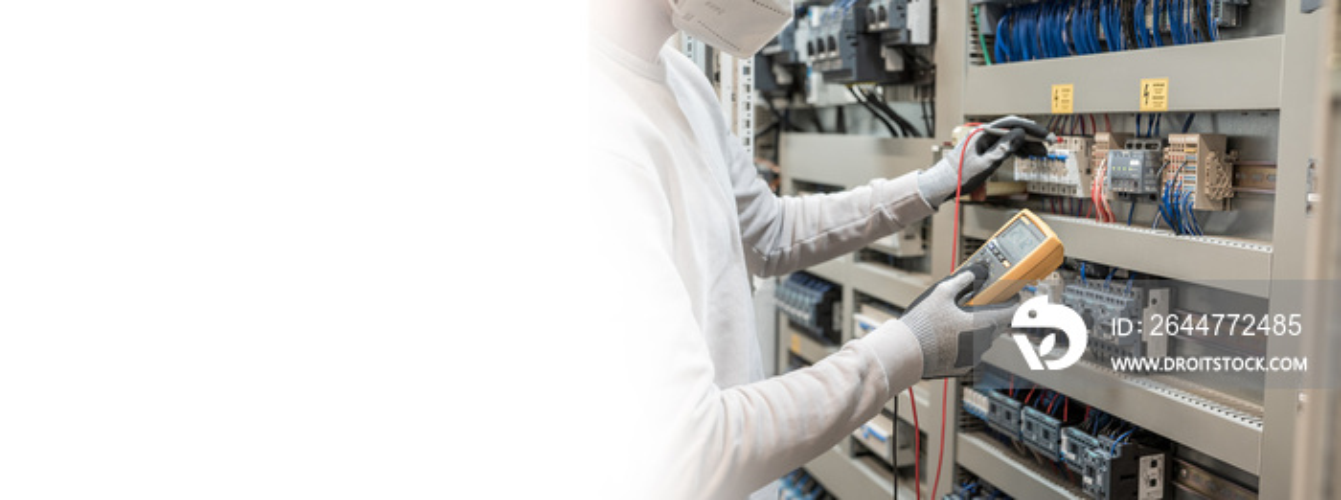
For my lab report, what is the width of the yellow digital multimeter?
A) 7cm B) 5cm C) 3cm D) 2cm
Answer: A) 7cm
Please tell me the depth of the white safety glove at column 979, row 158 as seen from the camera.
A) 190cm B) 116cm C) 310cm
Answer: A) 190cm
